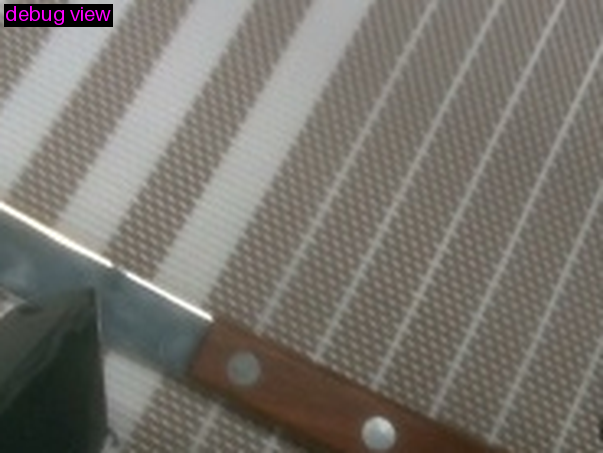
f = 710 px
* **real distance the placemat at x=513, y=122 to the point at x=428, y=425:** 7.2 cm
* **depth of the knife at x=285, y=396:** 13.5 cm
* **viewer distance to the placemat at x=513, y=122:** 16.4 cm
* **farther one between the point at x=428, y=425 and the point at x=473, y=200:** The point at x=473, y=200
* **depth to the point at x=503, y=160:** 16.1 cm
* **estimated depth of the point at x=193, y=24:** 16.2 cm
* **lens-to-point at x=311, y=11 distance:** 16.6 cm
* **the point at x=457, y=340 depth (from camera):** 14.9 cm
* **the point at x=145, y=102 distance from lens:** 15.5 cm
